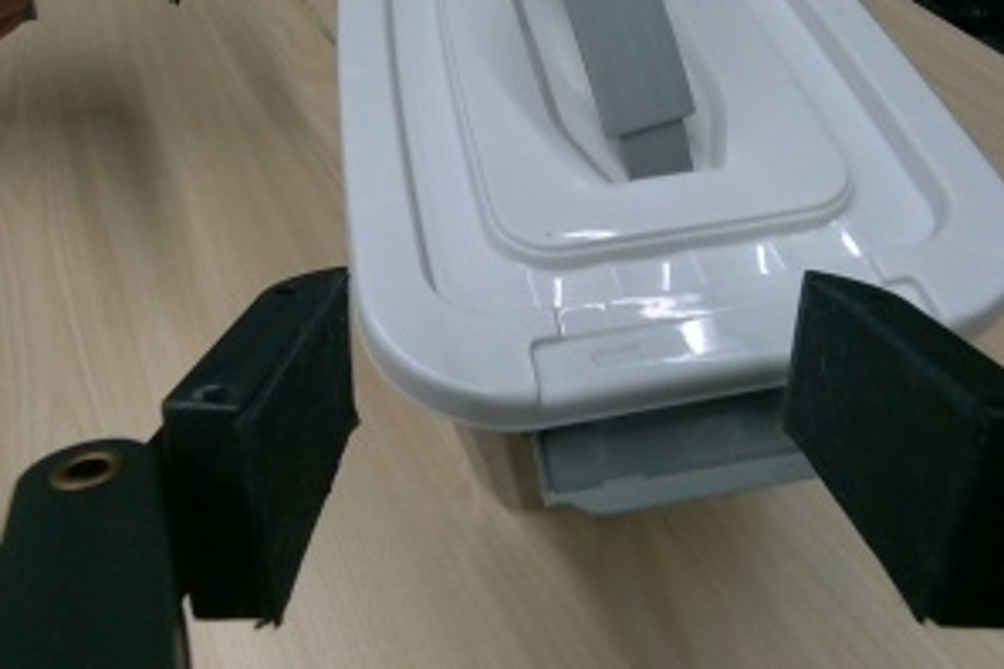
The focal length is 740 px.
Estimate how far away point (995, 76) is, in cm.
42.3
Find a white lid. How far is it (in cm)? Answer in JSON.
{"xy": [630, 163], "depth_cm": 19.4}
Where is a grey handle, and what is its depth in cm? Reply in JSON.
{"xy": [613, 11], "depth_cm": 19.5}
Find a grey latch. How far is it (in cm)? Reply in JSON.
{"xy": [664, 457], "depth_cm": 17.2}
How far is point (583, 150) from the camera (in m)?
0.203
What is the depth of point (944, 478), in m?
0.070
